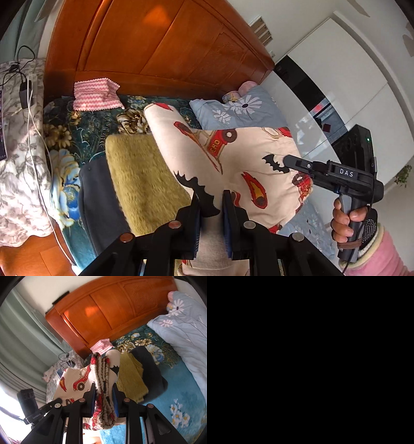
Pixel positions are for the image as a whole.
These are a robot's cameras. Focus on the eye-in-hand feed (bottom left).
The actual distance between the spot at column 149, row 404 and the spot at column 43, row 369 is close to 129.2 centimeters.
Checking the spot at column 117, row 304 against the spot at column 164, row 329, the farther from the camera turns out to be the spot at column 117, row 304.
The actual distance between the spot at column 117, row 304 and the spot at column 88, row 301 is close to 23.1 centimeters.
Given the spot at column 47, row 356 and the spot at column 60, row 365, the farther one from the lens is the spot at column 47, row 356.
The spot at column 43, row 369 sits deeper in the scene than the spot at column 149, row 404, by 87.8 centimeters.
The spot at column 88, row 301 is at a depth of 44.0 centimeters.
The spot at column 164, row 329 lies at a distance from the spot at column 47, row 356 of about 134.3 centimeters.
